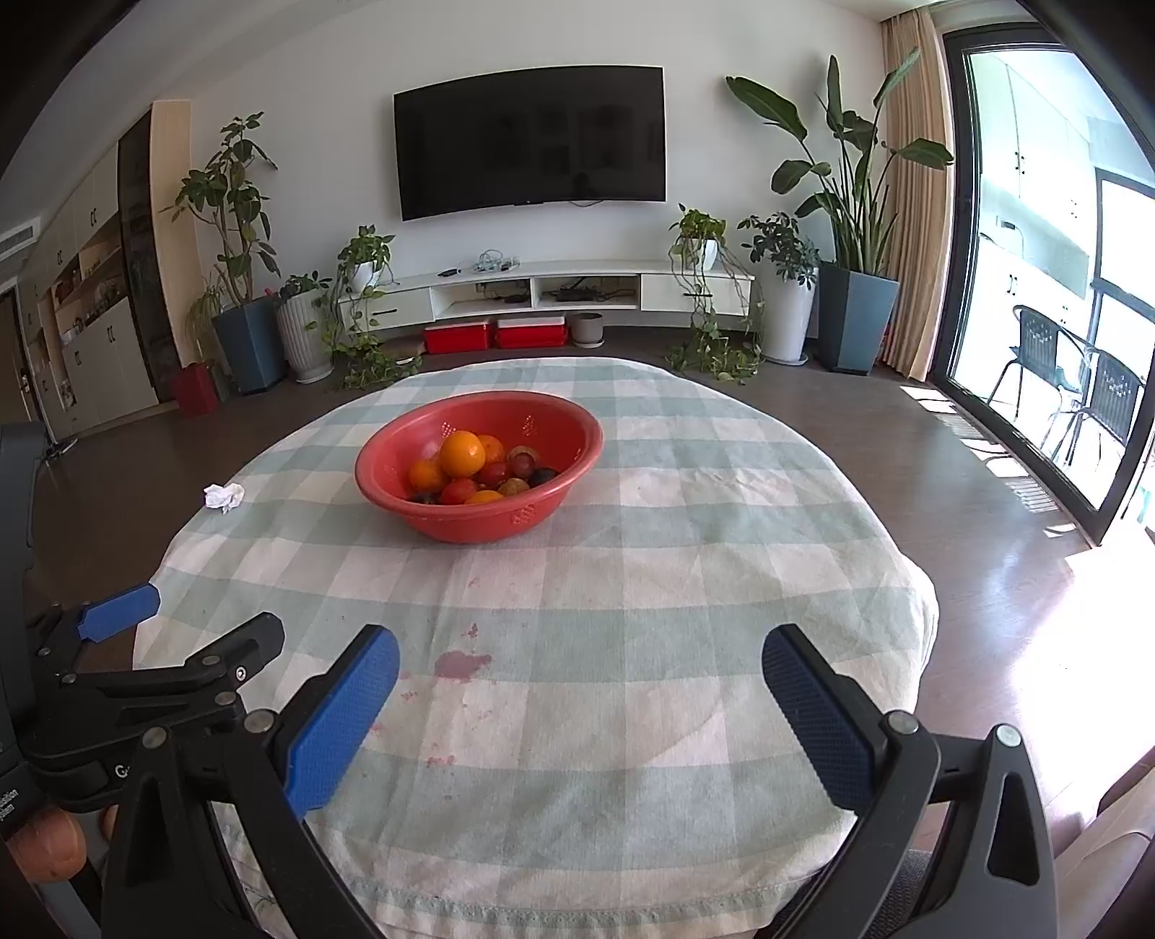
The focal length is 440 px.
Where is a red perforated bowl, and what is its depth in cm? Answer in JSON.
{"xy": [563, 432], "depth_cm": 38.5}
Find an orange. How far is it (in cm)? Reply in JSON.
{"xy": [463, 454], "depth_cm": 34.4}
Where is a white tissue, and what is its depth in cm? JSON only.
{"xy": [218, 497], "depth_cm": 35.0}
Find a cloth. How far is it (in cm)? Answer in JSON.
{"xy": [579, 758], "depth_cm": 19.5}
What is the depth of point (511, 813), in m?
0.17
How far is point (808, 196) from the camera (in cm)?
168.1
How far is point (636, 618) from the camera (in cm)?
26.7
